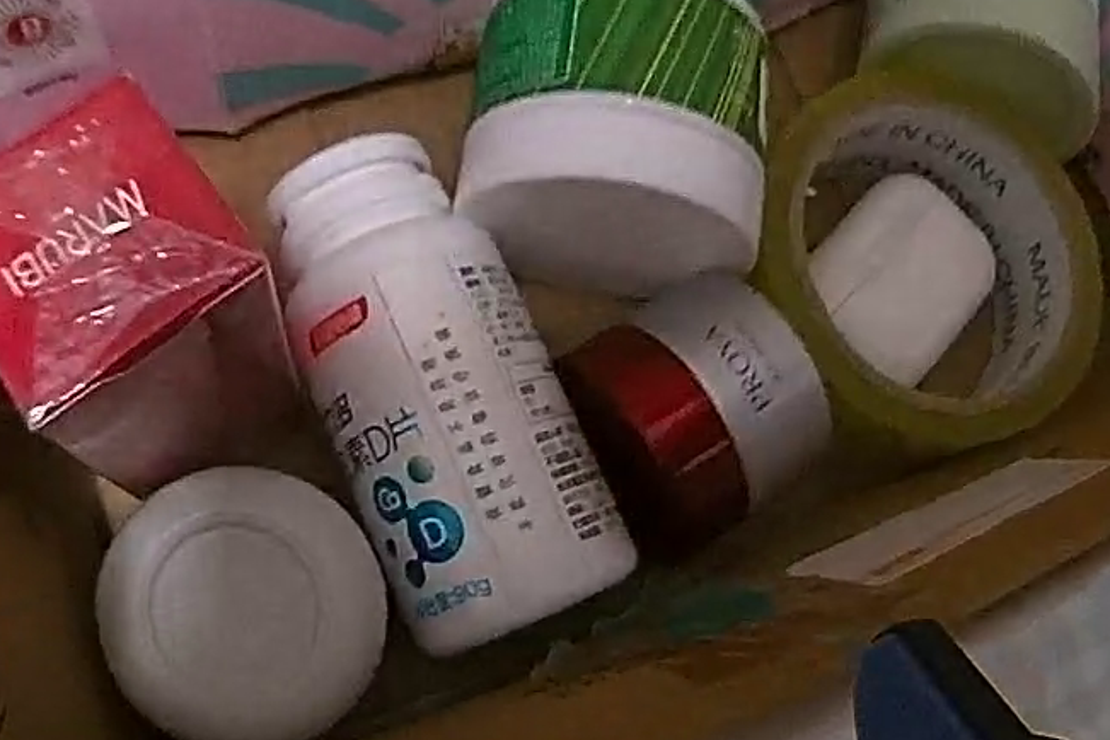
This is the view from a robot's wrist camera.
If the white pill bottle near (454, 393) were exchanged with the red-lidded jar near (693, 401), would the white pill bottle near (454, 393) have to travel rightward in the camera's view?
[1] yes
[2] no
[1]
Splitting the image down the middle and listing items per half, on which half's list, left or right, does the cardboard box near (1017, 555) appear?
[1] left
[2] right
[2]
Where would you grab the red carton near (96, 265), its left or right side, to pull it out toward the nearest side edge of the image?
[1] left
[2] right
[1]
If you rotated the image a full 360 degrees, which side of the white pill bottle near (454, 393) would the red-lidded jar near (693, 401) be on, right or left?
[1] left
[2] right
[2]
